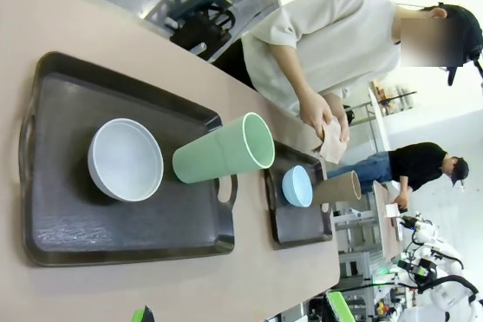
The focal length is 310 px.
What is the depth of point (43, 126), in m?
0.384
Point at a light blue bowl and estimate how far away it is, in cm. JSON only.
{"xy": [296, 185], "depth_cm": 86.4}
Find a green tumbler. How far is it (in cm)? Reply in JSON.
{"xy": [241, 147], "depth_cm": 46.3}
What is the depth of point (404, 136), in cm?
457.9
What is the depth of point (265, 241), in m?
0.854
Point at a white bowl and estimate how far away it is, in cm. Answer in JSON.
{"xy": [125, 159], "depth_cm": 46.7}
